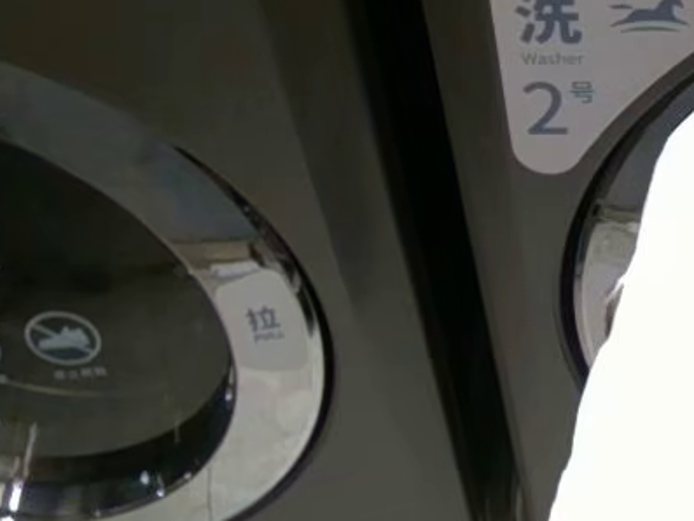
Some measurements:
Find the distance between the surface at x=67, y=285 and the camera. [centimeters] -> Close to 91.9 centimeters.
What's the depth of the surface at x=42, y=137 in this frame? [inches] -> Close to 32.0 inches.
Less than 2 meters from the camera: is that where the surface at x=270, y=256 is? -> Yes.
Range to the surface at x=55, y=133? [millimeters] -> About 808 millimeters.
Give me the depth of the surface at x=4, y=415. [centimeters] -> About 102.8 centimeters from the camera.
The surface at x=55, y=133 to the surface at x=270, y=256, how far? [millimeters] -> It comes to 161 millimeters.
